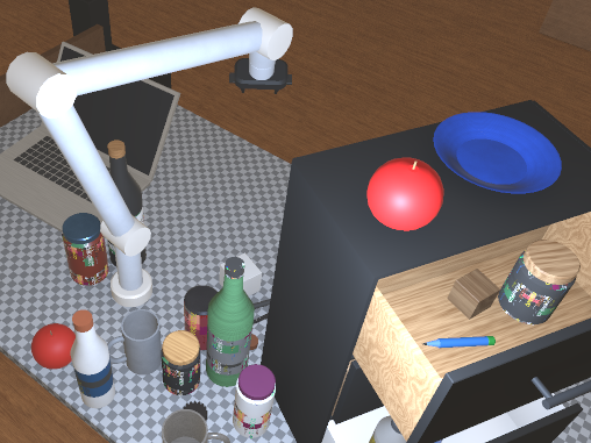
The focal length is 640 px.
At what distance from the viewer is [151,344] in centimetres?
108.3

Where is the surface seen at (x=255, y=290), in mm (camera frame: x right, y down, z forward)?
(-82, 138, 1292)

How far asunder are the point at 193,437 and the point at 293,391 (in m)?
0.192

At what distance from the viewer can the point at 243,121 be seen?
2954mm

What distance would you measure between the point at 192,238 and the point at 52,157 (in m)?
0.415

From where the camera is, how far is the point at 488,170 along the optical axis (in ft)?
2.761

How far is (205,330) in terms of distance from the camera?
1.141 meters

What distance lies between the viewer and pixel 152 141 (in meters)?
1.453

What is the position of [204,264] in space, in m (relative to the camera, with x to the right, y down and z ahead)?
(-0.192, 0.090, 1.335)

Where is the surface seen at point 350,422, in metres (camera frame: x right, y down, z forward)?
(0.094, 0.348, 1.123)

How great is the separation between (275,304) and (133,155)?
25.37 inches

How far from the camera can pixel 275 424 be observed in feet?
3.643

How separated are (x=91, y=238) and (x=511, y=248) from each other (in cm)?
72.0

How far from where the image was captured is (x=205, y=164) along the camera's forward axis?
1548mm

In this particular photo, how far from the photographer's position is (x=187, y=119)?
1.661m

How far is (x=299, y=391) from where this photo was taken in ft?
3.328
